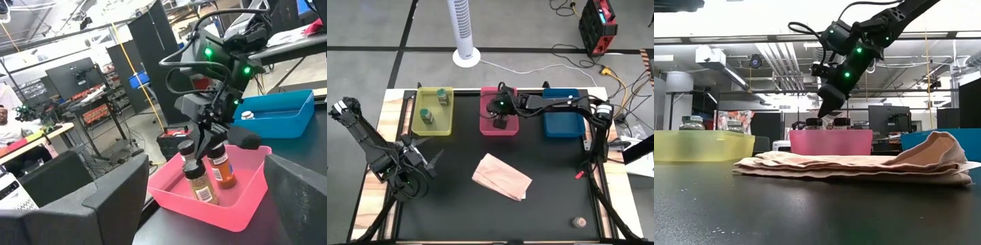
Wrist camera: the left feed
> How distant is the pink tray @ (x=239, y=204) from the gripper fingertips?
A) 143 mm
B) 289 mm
B
